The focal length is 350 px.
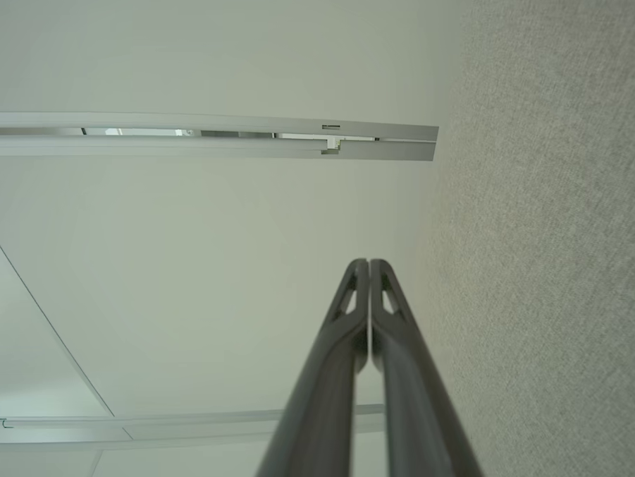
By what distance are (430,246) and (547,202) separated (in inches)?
8.07

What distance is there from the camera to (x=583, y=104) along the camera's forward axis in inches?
6.04

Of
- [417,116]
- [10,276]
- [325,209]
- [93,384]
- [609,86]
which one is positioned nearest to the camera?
[609,86]

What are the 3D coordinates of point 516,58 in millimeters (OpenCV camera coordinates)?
(129, -118, 212)

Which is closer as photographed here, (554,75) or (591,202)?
(591,202)

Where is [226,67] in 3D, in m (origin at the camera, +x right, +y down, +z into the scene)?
(-0.162, -0.307, 0.642)

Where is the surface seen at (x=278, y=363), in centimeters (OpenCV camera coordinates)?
(-11.9, 38.4, 109.1)

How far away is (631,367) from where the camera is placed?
0.423ft

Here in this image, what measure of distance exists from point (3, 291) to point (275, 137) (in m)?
0.773

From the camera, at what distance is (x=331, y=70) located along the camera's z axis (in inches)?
24.94

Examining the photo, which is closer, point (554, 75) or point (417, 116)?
point (554, 75)

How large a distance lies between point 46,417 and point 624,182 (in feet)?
5.310

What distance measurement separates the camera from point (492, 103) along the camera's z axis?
24.3 cm

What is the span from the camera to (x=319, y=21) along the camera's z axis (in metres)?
0.591

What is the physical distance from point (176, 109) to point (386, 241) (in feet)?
1.723

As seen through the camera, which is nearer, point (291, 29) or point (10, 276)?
point (291, 29)

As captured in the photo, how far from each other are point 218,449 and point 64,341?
575 millimetres

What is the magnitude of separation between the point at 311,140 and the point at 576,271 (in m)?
0.607

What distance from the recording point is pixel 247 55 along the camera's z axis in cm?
62.9

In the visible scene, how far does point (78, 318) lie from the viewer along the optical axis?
3.213 feet

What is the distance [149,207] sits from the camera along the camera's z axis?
802 millimetres

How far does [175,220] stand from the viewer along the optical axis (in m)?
0.819

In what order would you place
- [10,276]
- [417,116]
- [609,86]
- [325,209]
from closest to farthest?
[609,86] < [417,116] < [325,209] < [10,276]
